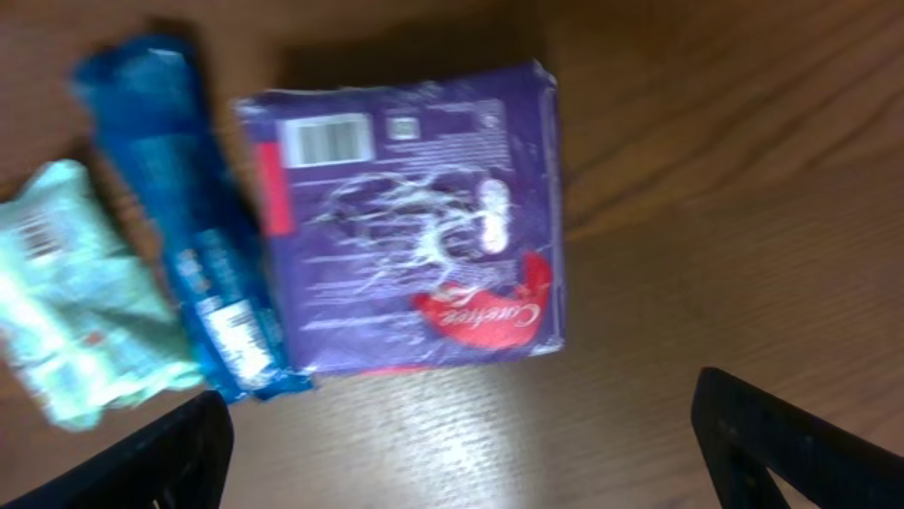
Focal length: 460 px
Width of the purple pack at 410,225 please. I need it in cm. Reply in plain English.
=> The span of the purple pack at 410,225 from edge to edge is 12cm.
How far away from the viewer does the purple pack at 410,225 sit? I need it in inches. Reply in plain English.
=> In camera coordinates, the purple pack at 410,225 has a depth of 7in.
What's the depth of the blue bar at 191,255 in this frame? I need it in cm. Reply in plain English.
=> In this image, the depth of the blue bar at 191,255 is roughly 20cm.
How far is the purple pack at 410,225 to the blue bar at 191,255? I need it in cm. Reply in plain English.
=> Taking depth into account, the purple pack at 410,225 and the blue bar at 191,255 are 10cm apart.
